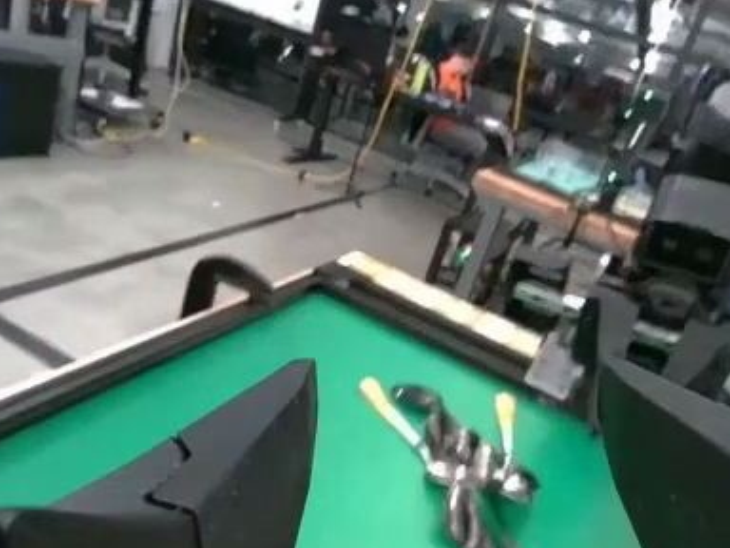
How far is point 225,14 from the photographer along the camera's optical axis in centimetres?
528.6

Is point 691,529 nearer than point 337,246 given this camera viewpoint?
Yes

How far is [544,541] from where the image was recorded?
46.8cm

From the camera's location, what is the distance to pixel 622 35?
14.651ft

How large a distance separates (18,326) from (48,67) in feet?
5.388

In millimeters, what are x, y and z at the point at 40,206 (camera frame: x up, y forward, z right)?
(286, 2690, -1371)

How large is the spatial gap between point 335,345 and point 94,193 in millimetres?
2683

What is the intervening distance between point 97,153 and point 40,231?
3.672 ft

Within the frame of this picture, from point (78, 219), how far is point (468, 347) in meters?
2.394

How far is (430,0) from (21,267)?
341.9 centimetres

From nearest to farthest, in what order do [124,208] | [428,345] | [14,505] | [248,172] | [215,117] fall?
[14,505] < [428,345] < [124,208] < [248,172] < [215,117]

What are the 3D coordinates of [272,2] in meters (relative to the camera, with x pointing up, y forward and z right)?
(2.252, 5.180, -0.757)

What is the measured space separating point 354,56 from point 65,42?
5.494ft

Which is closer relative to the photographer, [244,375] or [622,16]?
[244,375]

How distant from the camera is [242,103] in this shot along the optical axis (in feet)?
18.216

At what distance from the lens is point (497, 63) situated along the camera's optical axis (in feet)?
14.967

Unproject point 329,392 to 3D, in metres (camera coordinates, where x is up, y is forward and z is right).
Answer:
(-0.110, 0.572, -0.031)

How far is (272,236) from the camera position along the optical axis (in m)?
3.132

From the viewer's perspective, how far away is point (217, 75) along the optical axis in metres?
5.537

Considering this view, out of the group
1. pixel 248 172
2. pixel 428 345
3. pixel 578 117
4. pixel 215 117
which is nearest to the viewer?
pixel 428 345

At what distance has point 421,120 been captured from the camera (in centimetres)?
463.3

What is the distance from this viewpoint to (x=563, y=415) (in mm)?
657

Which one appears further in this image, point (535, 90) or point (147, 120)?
point (535, 90)
